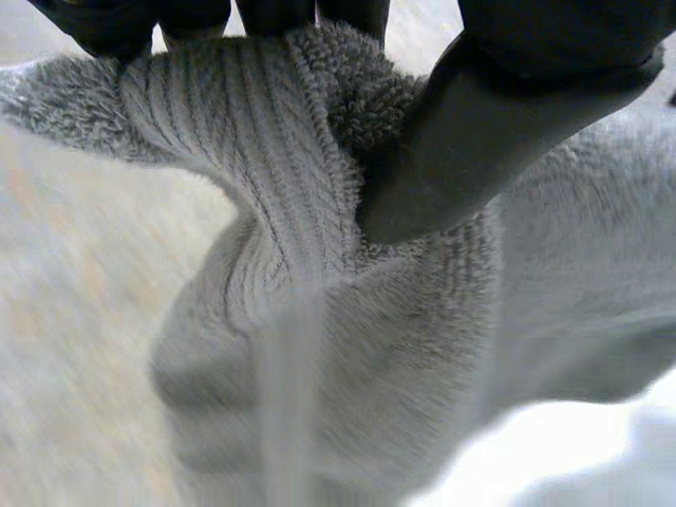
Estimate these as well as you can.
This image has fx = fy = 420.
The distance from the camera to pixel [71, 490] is 53 cm.
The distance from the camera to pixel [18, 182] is 56 cm.
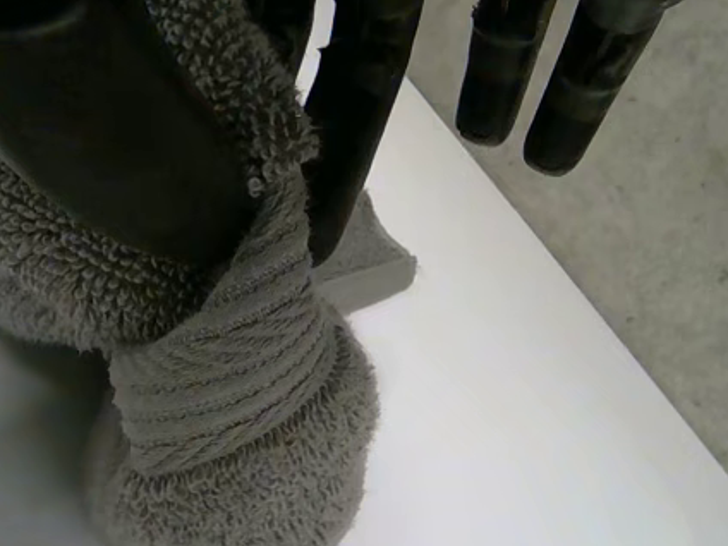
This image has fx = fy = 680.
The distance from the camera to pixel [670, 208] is 64 cm.
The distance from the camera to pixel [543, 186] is 68 cm.
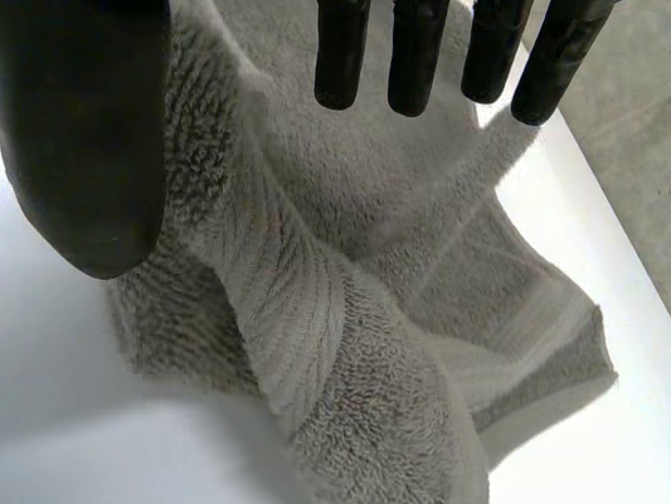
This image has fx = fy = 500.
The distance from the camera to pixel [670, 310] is 60 cm.
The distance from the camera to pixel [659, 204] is 60 cm.
